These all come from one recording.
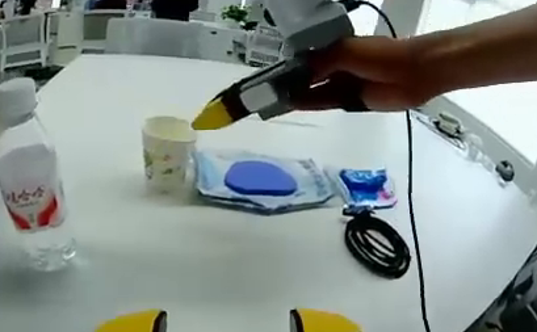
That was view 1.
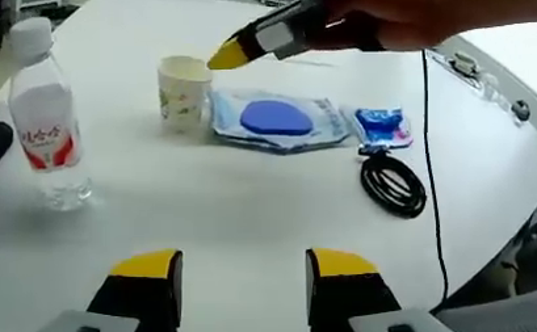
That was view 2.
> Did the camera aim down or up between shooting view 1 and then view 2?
Down
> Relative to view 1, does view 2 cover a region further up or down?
Down
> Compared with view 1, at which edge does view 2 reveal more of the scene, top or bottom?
Bottom
